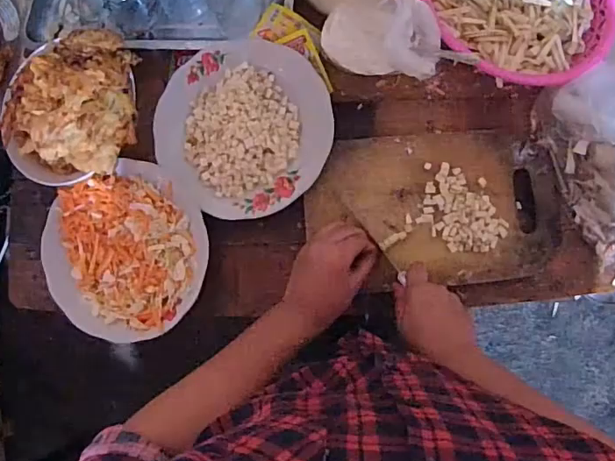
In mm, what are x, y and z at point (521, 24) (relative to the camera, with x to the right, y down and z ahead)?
(258, -244, 583)

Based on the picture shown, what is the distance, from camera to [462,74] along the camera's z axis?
25.04 inches

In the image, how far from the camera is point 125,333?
0.59 m

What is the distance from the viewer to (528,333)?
137.7 centimetres

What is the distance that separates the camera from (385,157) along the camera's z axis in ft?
2.03

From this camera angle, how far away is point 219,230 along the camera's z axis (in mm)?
626

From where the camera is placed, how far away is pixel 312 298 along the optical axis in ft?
1.74

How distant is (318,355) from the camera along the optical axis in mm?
494

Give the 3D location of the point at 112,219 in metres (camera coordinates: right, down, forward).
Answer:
(-0.227, -0.008, 0.605)

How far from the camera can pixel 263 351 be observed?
19.95 inches

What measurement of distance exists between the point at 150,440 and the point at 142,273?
24.5 cm

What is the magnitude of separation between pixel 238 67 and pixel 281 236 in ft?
0.69

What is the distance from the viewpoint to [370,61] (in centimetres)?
55.9

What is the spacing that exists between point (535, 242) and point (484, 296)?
8.8 cm

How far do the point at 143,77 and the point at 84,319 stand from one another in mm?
311

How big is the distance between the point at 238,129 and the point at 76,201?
215 mm

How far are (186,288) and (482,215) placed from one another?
0.35m

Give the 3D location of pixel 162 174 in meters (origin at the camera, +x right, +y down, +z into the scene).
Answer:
(-0.171, -0.063, 0.620)
